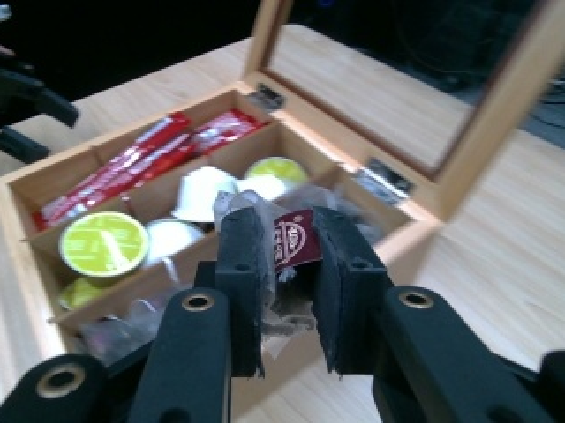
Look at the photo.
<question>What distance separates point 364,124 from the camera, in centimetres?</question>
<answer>The depth is 28.2 cm.</answer>
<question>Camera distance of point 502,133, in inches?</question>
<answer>The depth is 8.6 in.</answer>
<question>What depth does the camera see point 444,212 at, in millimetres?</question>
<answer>It's roughly 242 mm from the lens.</answer>
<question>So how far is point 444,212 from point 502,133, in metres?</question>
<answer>~0.054 m</answer>
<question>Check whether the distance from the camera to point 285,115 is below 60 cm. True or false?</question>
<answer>True.</answer>
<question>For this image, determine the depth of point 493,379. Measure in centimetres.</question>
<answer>Point 493,379 sits about 5.3 cm away.</answer>
